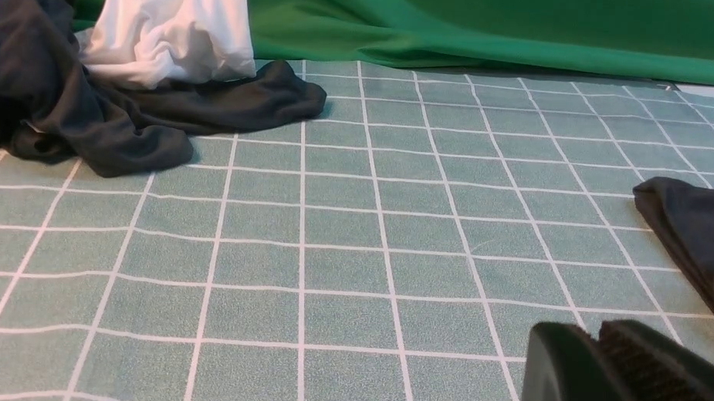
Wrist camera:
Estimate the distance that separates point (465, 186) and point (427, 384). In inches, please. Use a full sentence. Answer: The straight-line distance between point (465, 186) and point (427, 384) is 7 inches.
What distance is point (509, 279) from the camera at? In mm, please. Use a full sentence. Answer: Point (509, 279) is at a depth of 397 millimeters.
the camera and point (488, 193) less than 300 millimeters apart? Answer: no
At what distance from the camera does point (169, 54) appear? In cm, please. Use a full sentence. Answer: In camera coordinates, point (169, 54) has a depth of 48 centimeters.
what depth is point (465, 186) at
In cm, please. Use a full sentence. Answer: The distance between the lens and point (465, 186) is 48 centimeters.
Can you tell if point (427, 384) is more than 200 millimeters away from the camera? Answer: yes
